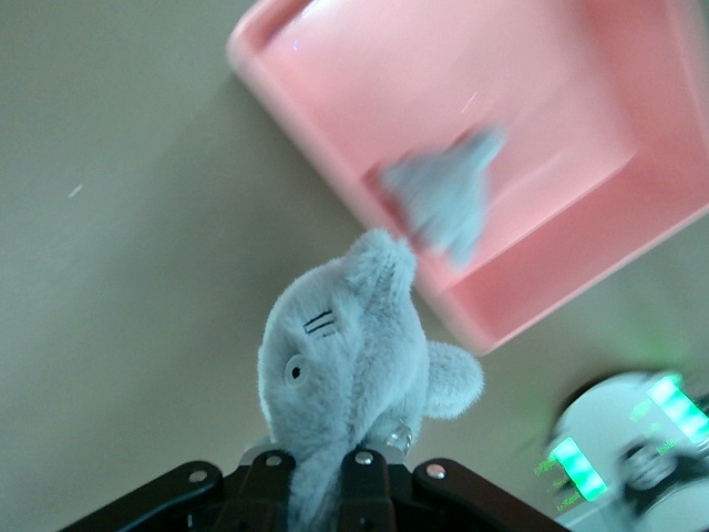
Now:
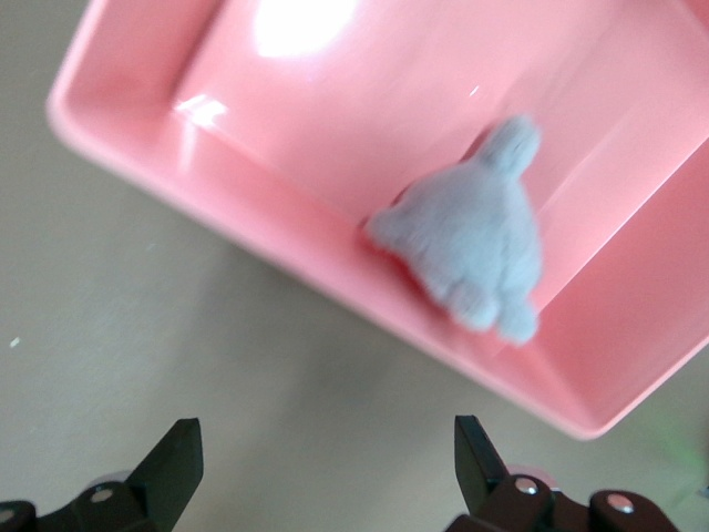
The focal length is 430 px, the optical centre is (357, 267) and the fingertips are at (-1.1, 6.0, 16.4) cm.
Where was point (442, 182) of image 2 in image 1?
[433, 156]
